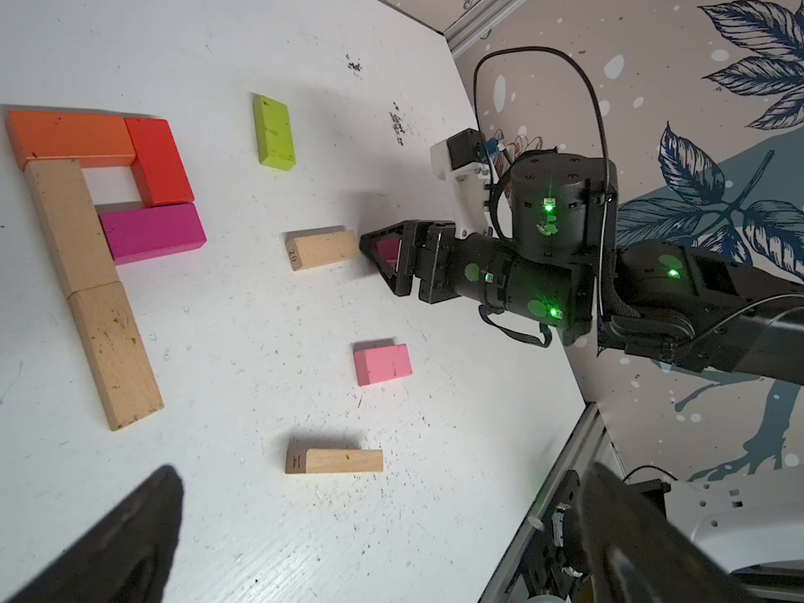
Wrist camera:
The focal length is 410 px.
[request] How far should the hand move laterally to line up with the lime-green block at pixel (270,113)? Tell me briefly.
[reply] I'd say 9.9 centimetres left.
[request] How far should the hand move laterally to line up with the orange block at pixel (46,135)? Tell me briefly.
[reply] I'd say 19.4 centimetres left.
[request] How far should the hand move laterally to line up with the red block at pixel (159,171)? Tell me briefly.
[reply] I'd say 15.1 centimetres left.
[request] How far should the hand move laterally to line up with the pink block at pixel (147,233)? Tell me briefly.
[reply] I'd say 14.8 centimetres left.
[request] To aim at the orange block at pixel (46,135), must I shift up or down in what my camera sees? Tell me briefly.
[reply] Camera frame says up.
